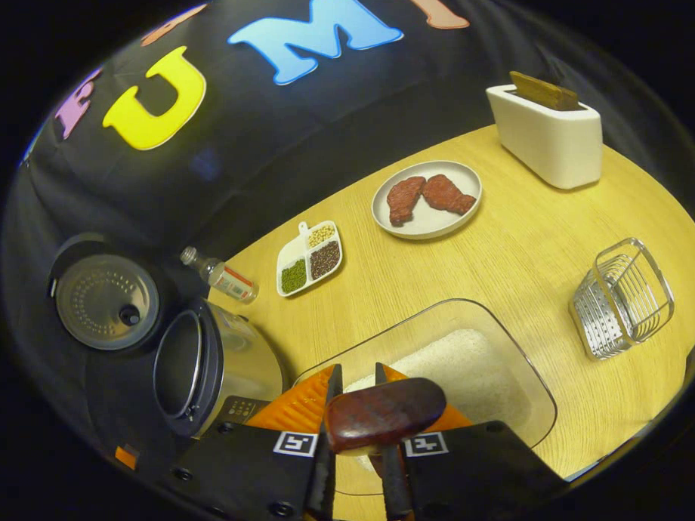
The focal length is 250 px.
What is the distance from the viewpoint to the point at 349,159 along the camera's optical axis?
59.0 cm

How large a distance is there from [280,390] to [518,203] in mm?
487

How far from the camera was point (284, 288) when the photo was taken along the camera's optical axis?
464mm

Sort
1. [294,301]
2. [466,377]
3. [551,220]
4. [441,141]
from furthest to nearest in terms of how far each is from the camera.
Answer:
1. [441,141]
2. [294,301]
3. [551,220]
4. [466,377]

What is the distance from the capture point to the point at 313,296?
1.408 ft

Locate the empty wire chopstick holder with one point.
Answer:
[622, 297]

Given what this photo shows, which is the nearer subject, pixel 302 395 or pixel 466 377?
pixel 302 395

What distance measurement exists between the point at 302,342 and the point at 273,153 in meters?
0.503

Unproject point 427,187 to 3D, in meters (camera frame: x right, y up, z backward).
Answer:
(0.150, 0.159, -0.425)

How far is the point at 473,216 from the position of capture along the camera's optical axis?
350mm

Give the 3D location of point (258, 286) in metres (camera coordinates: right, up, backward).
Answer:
(-0.208, -0.068, -0.537)

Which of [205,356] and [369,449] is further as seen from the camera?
[205,356]

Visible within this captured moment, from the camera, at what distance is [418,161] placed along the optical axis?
1.716 feet

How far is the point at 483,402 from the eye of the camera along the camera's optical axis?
17.1cm

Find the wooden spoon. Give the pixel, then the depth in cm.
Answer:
(384, 414), 6.4 cm

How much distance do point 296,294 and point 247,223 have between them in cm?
35.0

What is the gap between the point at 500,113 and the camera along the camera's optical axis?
0.986 feet

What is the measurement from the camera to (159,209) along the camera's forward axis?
1.803 ft

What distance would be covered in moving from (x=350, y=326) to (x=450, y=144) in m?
0.540
